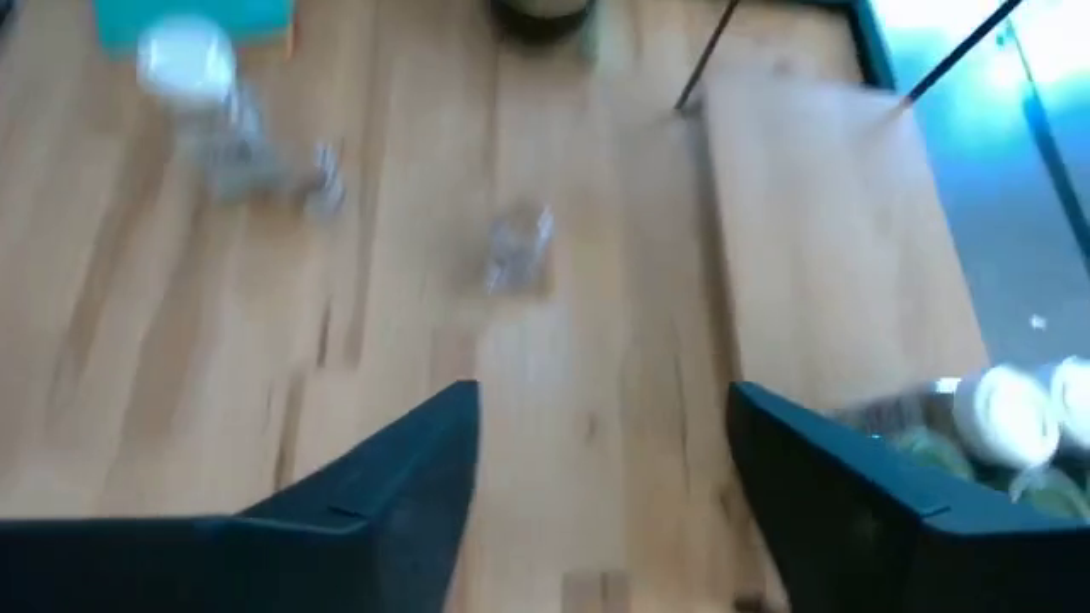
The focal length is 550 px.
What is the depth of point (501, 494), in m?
0.35
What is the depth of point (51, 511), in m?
0.30
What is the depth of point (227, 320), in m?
0.36
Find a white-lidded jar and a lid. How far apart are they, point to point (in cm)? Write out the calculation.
White-lidded jar: at (1005, 416), depth ≈ 25.4 cm
Lid: at (183, 53), depth ≈ 29.7 cm
Offset in the image plane ≈ 45.4 cm
Depth offset = 29.7 − 25.4 = 4.3 cm
Straight-line distance = √(offset in the image plane² + depth offset²) = √(45.4² + 4.3²) = 45.6 cm
